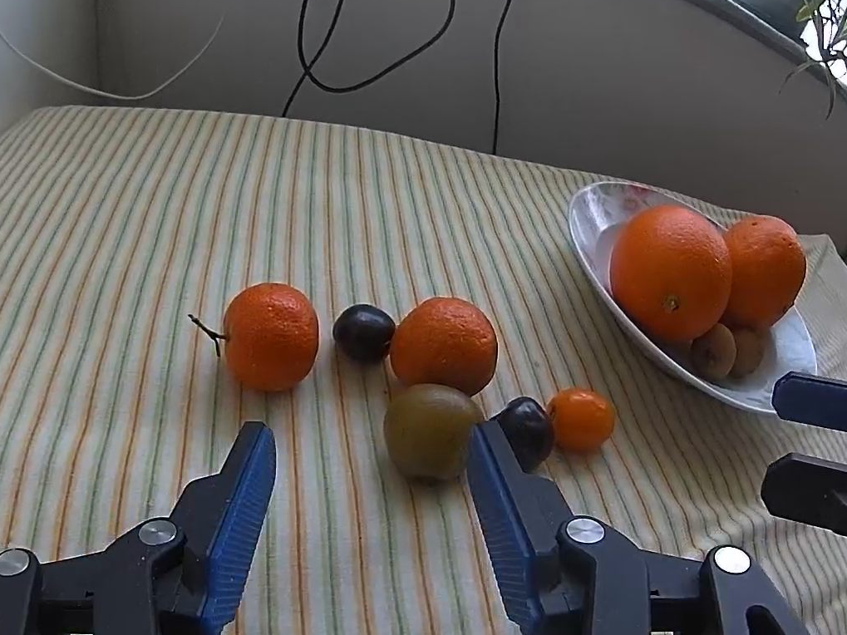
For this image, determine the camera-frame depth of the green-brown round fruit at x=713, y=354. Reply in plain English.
Measured from the camera, the green-brown round fruit at x=713, y=354 is 20.9 centimeters away.
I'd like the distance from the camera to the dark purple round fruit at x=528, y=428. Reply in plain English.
Looking through the camera, the dark purple round fruit at x=528, y=428 is about 16.3 centimeters away.
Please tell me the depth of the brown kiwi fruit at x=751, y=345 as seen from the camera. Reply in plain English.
From where the picture was taken, the brown kiwi fruit at x=751, y=345 is about 21.2 centimeters away.
